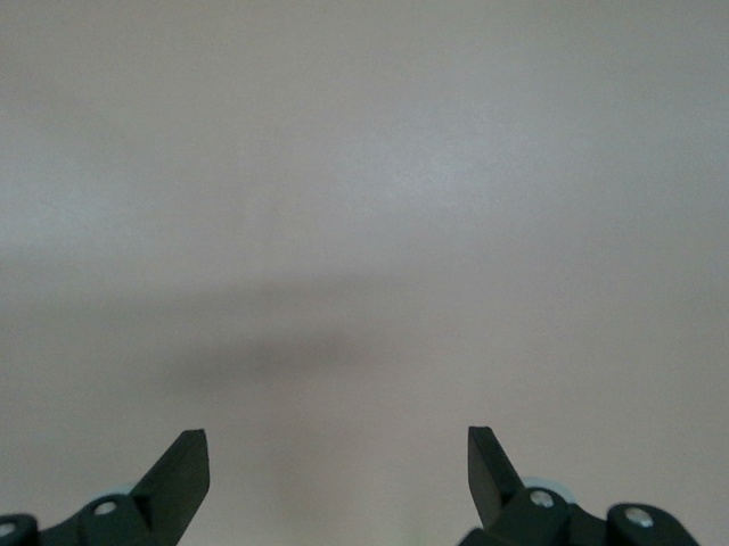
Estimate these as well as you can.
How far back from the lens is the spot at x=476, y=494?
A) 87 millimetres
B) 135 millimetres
B) 135 millimetres
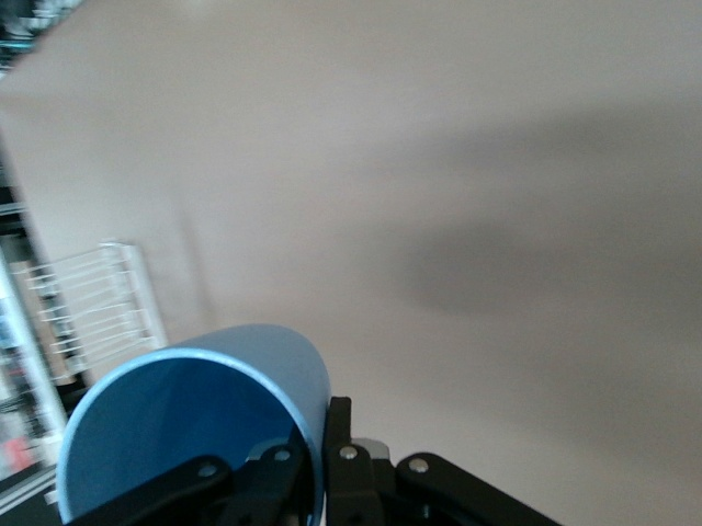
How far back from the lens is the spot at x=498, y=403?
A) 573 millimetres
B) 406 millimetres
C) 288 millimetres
B) 406 millimetres
